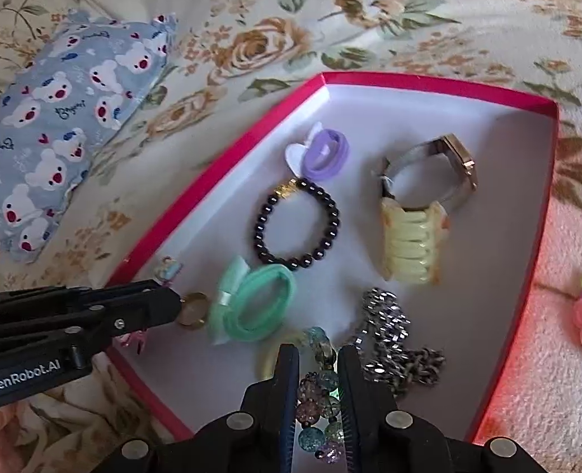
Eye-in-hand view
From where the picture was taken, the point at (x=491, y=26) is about 0.309 meters away.
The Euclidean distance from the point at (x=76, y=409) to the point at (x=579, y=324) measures 0.342 meters.
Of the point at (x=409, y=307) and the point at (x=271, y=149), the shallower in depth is the point at (x=409, y=307).
